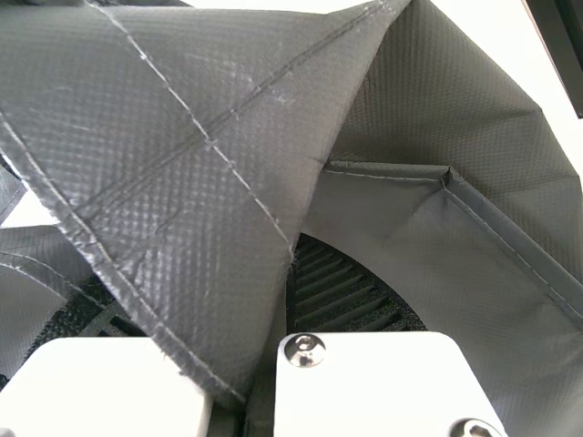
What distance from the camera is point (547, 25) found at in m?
0.281

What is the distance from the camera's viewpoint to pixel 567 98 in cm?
33.4

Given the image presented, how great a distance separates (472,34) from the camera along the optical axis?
312 millimetres

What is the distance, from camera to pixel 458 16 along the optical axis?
0.301 meters
